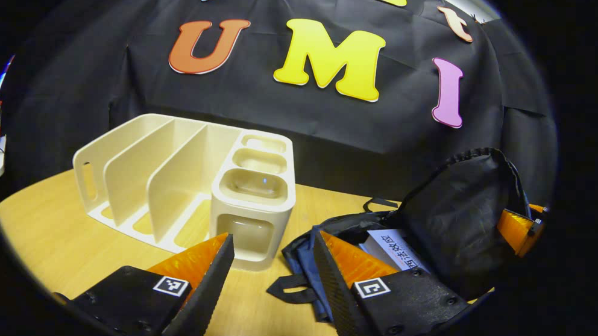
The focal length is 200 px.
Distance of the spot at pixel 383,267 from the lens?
roughly 89 mm
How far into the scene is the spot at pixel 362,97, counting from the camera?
roughly 540 mm
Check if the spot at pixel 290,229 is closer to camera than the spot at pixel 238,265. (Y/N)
N
